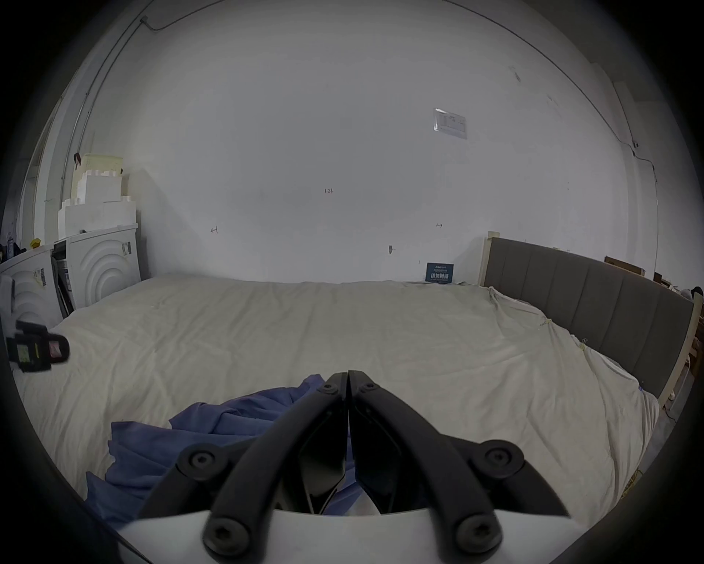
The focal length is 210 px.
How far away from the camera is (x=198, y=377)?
32.1cm

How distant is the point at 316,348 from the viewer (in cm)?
48.3

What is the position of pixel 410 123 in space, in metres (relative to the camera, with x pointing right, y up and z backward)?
(0.316, 0.866, -0.899)

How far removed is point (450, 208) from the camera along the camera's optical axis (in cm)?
104.8

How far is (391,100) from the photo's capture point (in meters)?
0.852

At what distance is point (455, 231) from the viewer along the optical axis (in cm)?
108.6

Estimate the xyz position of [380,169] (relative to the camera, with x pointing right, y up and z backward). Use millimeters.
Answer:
(143, 581, -968)

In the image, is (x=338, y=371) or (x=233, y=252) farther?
(x=233, y=252)

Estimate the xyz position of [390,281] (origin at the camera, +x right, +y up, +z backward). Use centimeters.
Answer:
(19.9, 0.5, -108.8)

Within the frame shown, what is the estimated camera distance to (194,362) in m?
0.357

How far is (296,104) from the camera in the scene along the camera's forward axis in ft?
2.715

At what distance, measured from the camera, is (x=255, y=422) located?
249 millimetres

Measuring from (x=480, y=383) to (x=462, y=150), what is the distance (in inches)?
47.62

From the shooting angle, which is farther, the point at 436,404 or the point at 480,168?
the point at 480,168

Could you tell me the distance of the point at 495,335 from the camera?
53.6cm

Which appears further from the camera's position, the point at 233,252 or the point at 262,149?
the point at 233,252

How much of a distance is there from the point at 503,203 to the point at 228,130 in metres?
1.712

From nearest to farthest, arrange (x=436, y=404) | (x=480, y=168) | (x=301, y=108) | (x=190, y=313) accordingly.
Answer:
(x=436, y=404) < (x=190, y=313) < (x=301, y=108) < (x=480, y=168)

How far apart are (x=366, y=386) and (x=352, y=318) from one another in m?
0.568

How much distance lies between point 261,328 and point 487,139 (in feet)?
5.122

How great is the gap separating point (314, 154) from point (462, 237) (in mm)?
933

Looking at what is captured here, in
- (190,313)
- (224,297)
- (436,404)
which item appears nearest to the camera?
(436,404)

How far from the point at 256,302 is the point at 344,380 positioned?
0.719 meters
